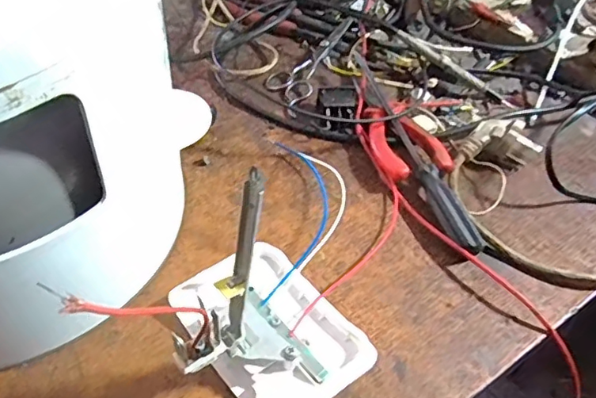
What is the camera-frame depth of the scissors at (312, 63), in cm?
50.9
